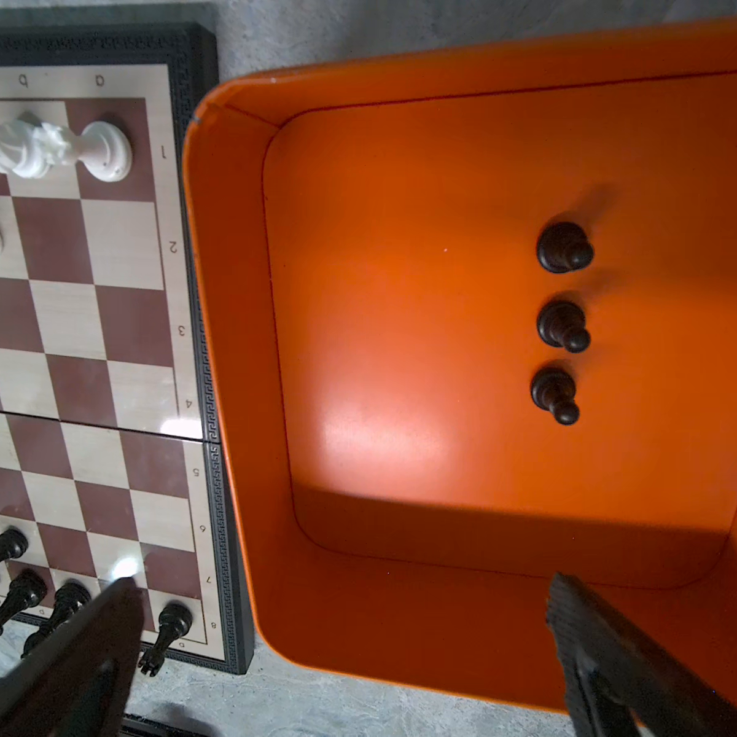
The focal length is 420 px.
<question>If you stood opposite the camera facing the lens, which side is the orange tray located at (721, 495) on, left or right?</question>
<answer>left</answer>
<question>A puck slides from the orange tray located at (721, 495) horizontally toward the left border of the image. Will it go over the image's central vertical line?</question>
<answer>yes</answer>
